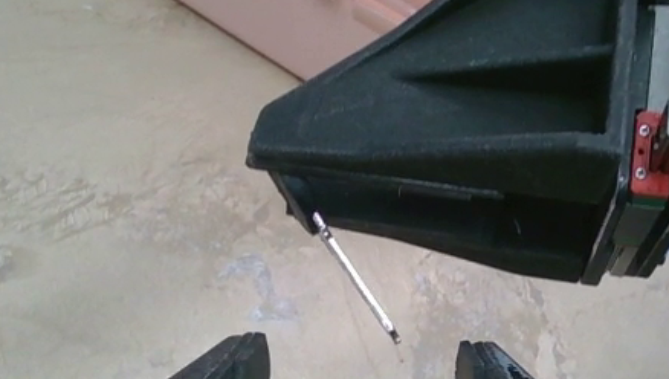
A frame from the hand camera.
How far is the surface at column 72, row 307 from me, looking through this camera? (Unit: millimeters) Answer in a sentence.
In this image, the depth of the surface at column 72, row 307 is roughly 375 millimeters.
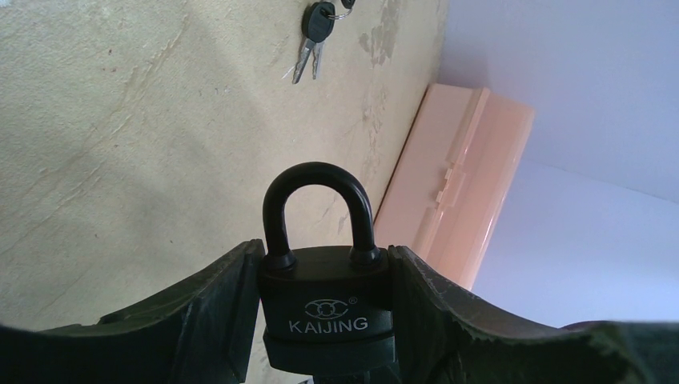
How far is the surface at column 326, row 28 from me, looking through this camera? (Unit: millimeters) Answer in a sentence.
In this image, the depth of the surface at column 326, row 28 is roughly 233 millimeters.
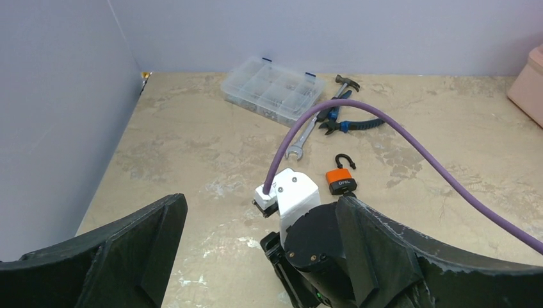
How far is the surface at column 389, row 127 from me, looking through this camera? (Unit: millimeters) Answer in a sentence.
In this image, the depth of the surface at column 389, row 127 is roughly 591 millimeters.
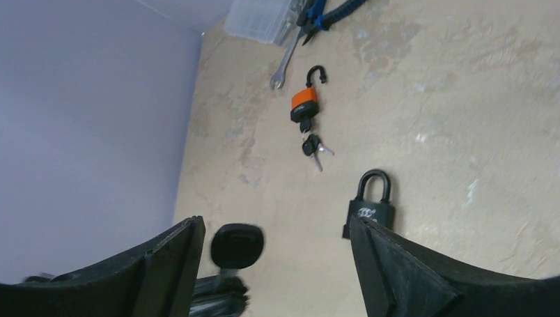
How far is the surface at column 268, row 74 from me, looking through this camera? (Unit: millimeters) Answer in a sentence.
In this image, the depth of the surface at column 268, row 74 is roughly 586 millimeters.
